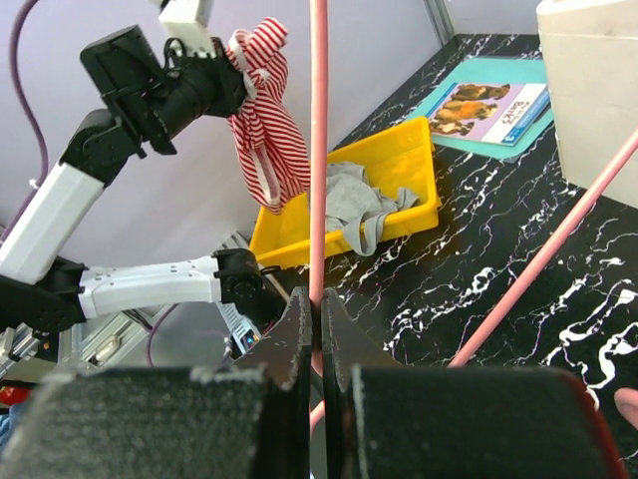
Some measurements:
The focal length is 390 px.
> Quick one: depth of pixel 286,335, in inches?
3.7 inches.
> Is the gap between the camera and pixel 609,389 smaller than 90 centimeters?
Yes.
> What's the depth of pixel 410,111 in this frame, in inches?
34.7 inches.
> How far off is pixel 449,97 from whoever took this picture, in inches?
32.8 inches.
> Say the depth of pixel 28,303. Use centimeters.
50.6 centimeters.
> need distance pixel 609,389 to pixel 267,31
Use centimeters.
61.4 centimeters.
